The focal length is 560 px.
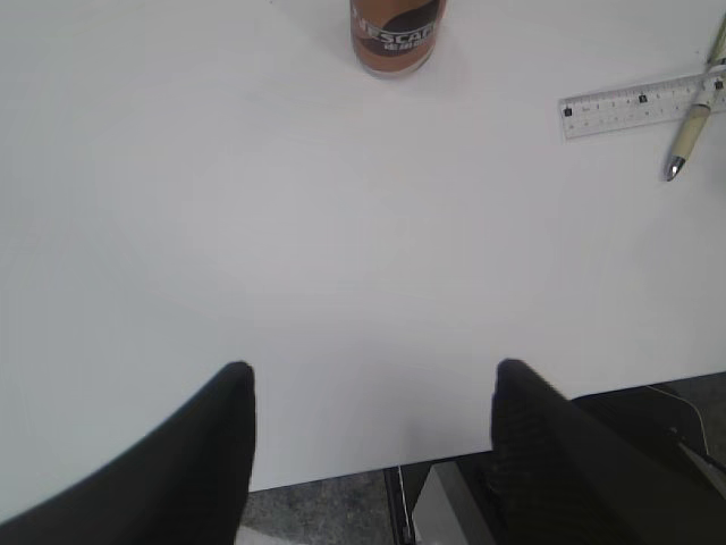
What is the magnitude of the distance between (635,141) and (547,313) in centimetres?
13.4

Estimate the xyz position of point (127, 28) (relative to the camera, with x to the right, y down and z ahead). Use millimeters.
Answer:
(-166, -158, 396)

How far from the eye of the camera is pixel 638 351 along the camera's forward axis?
37.7 centimetres

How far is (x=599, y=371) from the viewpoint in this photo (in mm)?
377

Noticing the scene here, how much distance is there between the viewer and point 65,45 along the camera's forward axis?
39.5 centimetres

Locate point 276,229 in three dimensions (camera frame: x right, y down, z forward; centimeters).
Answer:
(-6.0, -1.7, 38.4)

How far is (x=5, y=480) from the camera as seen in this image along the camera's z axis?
374 mm

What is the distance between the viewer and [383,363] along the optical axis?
0.378m

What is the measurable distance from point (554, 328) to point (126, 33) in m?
0.360

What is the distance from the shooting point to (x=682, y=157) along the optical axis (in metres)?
0.376

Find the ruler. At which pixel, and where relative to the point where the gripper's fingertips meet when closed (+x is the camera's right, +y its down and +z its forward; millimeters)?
(635, 107), offset (185, -133, 267)

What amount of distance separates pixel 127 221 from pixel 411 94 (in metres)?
0.215

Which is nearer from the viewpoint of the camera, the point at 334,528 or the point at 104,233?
the point at 104,233

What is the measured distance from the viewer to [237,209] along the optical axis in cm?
38.5

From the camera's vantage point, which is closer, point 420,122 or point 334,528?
point 420,122

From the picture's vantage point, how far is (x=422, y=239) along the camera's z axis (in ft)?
1.258

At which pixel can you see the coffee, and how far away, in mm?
[394,34], 325 mm

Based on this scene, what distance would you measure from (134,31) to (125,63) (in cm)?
2.4
